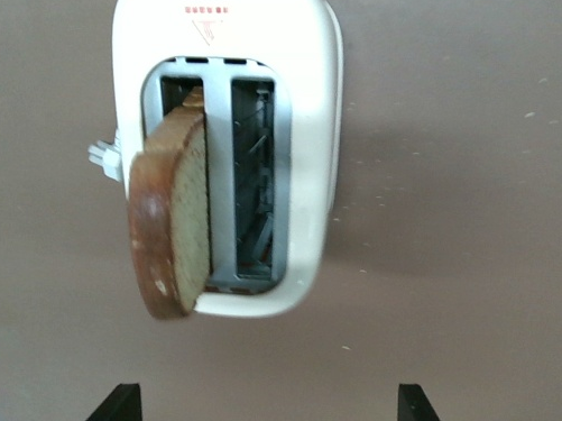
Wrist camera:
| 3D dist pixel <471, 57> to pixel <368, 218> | 170 millimetres. |
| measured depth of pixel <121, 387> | 144 millimetres. |
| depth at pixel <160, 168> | 204 millimetres. |
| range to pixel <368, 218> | 432 millimetres. |
